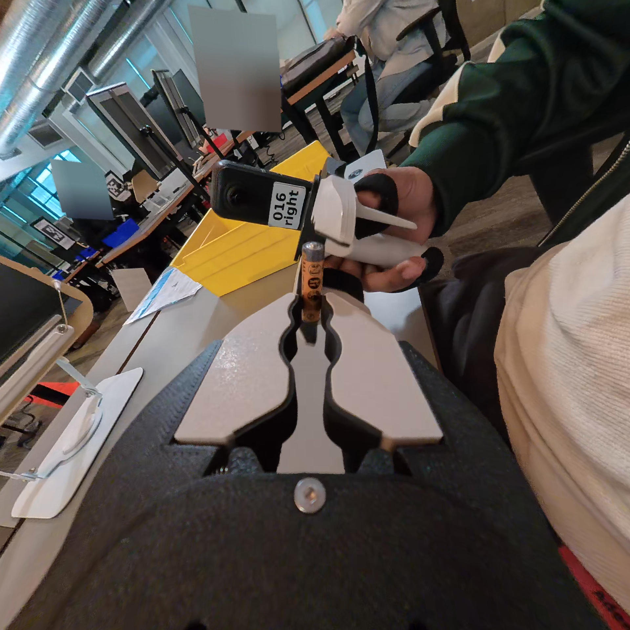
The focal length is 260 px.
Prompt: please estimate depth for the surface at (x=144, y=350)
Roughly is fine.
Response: I'd say 21 in.

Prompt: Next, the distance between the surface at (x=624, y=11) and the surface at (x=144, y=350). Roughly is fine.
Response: Approximately 29 in.

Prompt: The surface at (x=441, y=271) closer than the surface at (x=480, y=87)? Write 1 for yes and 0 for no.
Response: 0

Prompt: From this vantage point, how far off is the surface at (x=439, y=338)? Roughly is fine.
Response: I'd say 12 in.

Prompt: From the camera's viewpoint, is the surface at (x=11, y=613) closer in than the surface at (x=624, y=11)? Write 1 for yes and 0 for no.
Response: 0

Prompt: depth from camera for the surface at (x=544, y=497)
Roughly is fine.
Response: I'd say 6 in.

